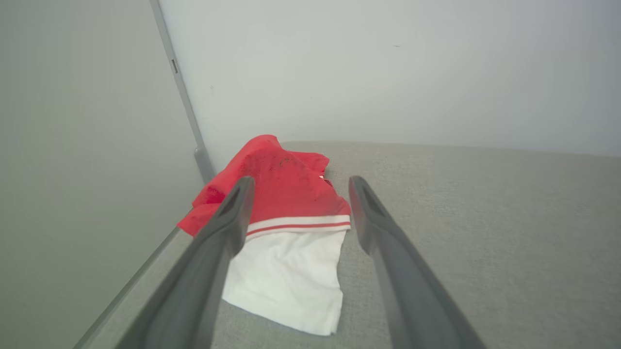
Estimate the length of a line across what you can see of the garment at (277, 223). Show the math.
Actual size ~ 20.9 cm
Opposite edges: (244, 309), (304, 153)
Size in pixels = sqrt((304 - 244)**2 + (309 - 153)**2) = 167 px
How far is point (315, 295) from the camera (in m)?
0.216
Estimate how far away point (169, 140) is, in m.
0.693
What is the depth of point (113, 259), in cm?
55.7
